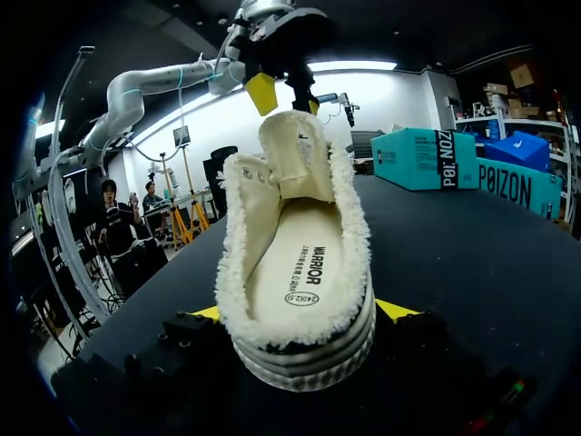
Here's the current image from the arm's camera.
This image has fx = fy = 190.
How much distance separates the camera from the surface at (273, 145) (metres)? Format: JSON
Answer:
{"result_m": 0.157}
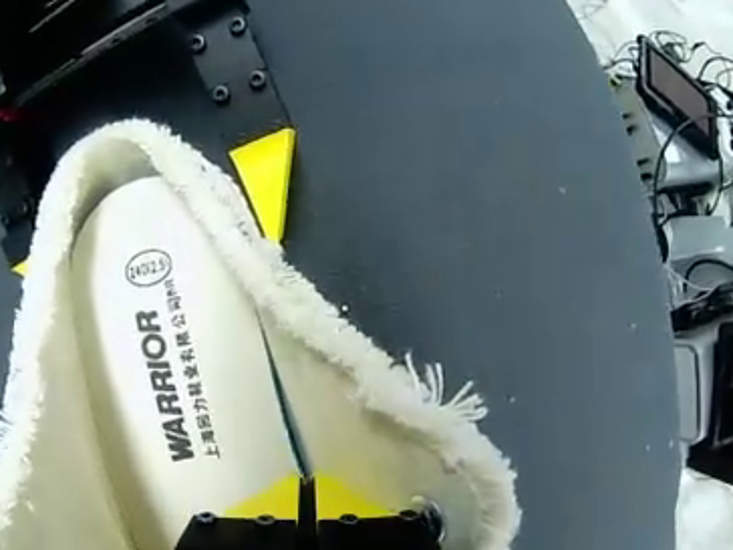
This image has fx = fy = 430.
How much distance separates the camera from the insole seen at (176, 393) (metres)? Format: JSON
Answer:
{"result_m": 0.111}
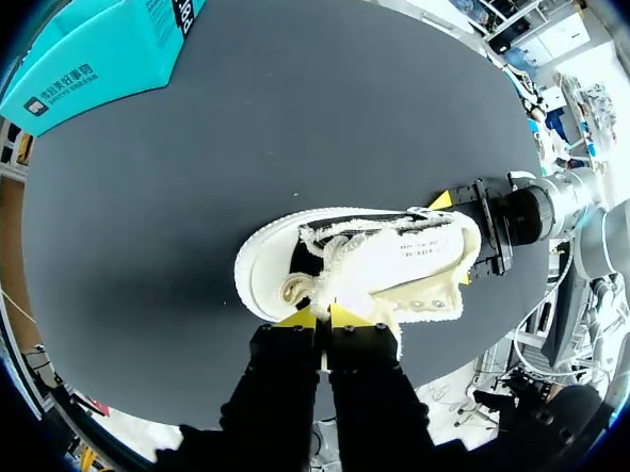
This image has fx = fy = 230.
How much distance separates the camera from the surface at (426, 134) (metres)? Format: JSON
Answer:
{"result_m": 0.259}
